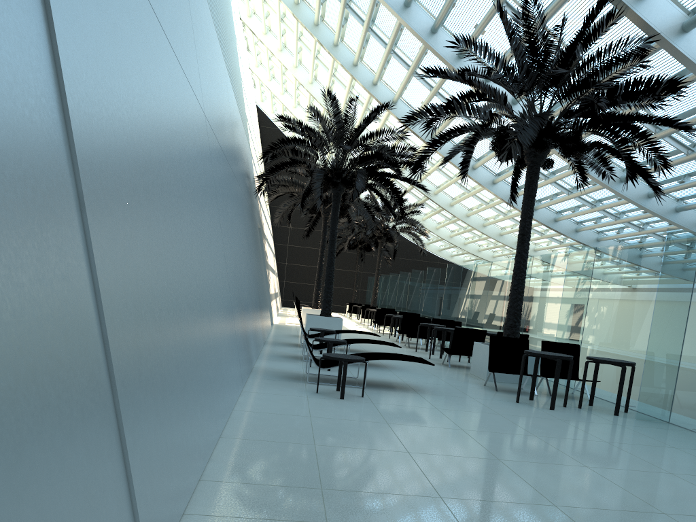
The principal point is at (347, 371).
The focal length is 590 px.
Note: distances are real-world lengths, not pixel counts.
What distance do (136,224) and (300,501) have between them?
6.11 ft

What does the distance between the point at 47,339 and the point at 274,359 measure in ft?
29.5

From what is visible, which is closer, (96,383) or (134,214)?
(96,383)

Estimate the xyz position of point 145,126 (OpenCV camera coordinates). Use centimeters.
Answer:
(-122, -146, 355)

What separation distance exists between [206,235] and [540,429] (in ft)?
14.0

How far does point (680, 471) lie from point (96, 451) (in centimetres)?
532

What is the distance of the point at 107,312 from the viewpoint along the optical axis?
7.84 ft

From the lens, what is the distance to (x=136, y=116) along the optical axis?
3366 mm

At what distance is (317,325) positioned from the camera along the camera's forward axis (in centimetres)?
1624

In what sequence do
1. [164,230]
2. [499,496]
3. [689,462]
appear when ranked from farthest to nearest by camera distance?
[689,462], [499,496], [164,230]

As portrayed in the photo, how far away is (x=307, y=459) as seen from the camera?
15.1 ft

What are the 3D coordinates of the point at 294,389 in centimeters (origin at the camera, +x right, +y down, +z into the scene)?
(-70, 24, 781)

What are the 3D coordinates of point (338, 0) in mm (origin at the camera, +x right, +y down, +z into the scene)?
(-285, -11539, 18434)

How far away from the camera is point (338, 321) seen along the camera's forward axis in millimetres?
16285

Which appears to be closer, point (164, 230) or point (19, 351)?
point (19, 351)

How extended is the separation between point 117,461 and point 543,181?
2033 centimetres

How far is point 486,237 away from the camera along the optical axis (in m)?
30.9

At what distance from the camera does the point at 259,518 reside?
335cm

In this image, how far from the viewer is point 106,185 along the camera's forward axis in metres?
2.59

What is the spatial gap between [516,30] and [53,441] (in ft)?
35.4

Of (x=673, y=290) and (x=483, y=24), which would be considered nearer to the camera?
(x=673, y=290)

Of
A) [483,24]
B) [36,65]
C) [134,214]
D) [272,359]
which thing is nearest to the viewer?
[36,65]

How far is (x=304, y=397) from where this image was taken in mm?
7289
